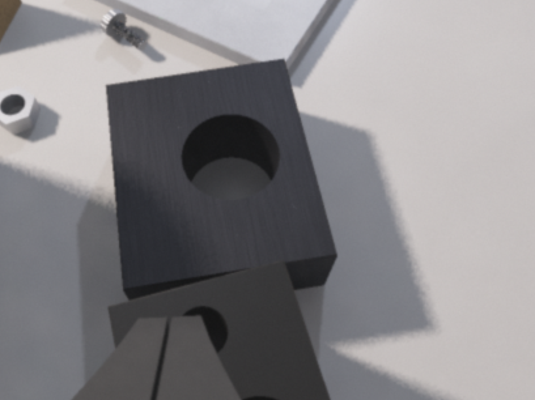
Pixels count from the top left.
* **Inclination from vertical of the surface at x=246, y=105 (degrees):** 90 degrees
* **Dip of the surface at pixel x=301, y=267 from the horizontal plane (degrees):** 89 degrees
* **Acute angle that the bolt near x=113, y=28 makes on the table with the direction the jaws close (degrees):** 46 degrees
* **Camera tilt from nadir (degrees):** 25 degrees
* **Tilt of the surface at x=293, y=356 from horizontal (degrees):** 0 degrees
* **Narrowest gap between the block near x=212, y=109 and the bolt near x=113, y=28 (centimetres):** 3.5 cm
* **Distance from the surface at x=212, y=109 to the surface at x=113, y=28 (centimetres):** 7.8 cm
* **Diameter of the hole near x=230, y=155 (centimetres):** 3.3 cm
